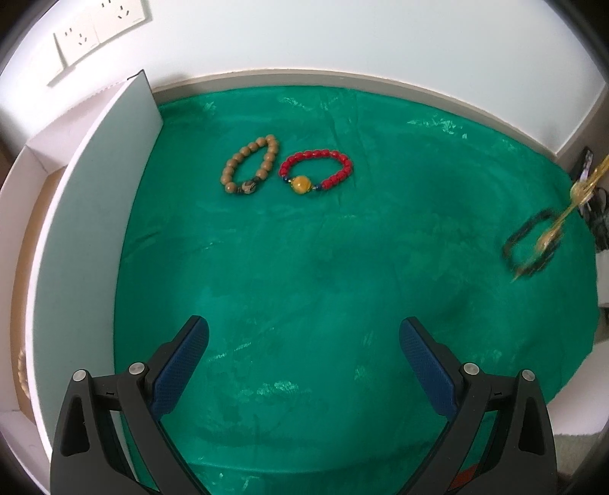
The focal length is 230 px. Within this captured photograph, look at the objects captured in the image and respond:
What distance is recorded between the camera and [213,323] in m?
0.17

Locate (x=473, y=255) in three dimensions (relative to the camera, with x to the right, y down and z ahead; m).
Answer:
(0.179, 0.004, 0.198)

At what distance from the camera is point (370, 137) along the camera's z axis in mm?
253

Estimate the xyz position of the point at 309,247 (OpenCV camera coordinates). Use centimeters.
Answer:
(0.6, -0.3, 19.6)

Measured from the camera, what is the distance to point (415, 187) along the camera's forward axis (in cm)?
22.7

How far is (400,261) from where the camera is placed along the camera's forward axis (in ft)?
0.64

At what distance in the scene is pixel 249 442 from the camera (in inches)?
5.17

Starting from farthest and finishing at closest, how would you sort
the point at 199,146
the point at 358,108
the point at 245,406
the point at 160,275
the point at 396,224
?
the point at 358,108 > the point at 199,146 > the point at 396,224 > the point at 160,275 > the point at 245,406

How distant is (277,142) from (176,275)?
0.559 feet

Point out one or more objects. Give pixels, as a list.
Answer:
- red bead bracelet (315, 171)
- white box (88, 213)
- tan bead bracelet (249, 165)
- black bead bracelet (529, 243)

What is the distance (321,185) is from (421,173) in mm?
123

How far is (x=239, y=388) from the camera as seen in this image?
150 millimetres

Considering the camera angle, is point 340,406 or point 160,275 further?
point 160,275

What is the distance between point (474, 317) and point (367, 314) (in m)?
0.11

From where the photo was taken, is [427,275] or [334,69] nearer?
[427,275]

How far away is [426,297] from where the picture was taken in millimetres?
181

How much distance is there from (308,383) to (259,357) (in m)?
0.04

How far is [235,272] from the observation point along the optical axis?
0.18 metres
